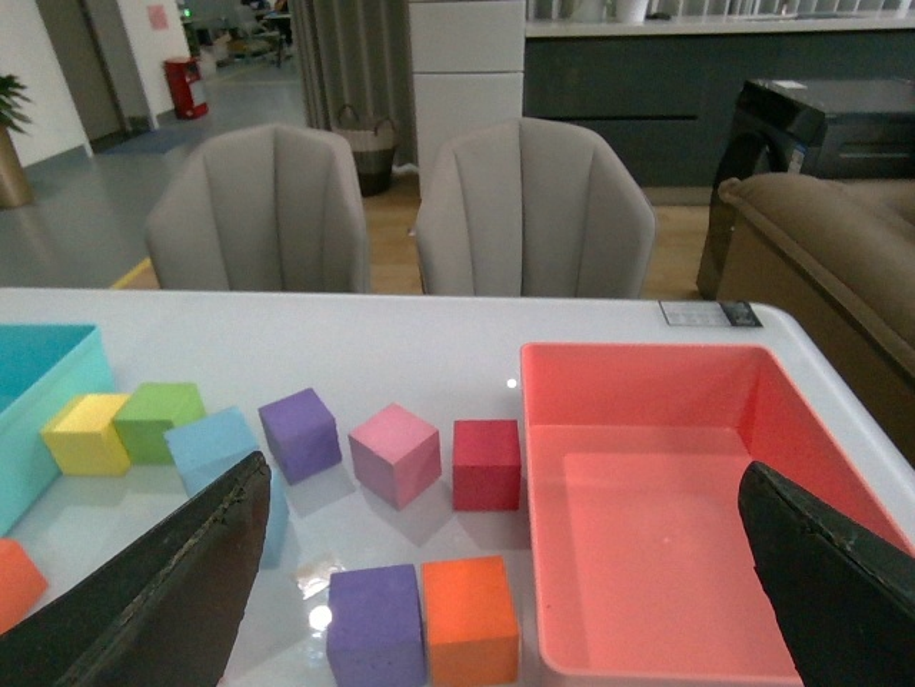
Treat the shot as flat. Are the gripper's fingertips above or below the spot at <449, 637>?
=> above
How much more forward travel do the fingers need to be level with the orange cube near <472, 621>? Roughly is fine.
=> 16 centimetres
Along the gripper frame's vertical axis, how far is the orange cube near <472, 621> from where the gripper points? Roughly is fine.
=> down: 27 centimetres
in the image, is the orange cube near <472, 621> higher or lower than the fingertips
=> lower
